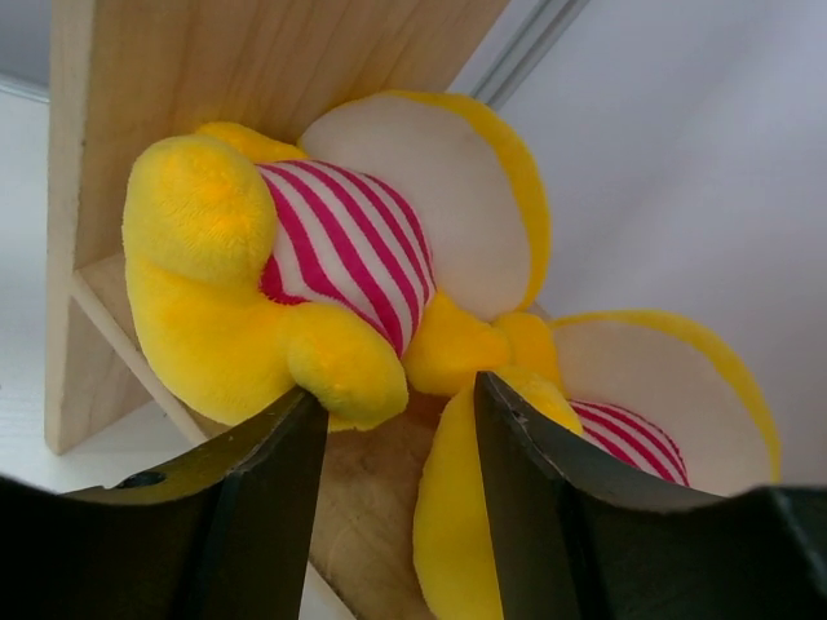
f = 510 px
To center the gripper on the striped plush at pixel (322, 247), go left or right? left
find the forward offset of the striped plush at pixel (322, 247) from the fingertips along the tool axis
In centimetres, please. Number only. 2.1
